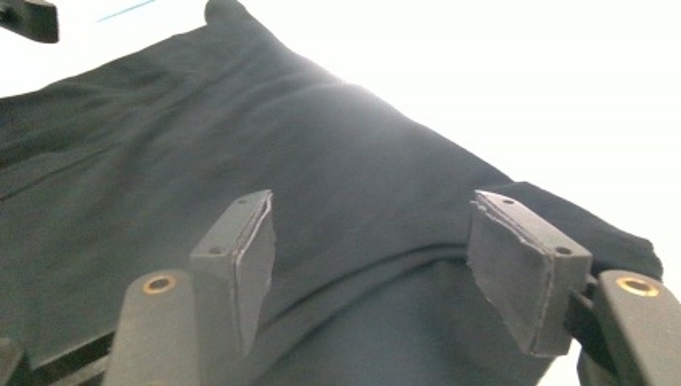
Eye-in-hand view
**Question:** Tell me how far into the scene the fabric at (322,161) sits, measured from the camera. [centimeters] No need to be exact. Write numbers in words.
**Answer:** twenty centimetres

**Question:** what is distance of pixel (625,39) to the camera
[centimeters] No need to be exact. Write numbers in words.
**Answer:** twenty-six centimetres

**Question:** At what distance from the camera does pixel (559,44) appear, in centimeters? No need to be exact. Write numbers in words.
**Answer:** twenty-six centimetres

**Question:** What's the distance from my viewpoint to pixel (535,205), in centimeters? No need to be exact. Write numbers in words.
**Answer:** seventeen centimetres

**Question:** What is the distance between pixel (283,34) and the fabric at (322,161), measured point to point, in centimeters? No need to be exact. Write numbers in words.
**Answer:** sixteen centimetres

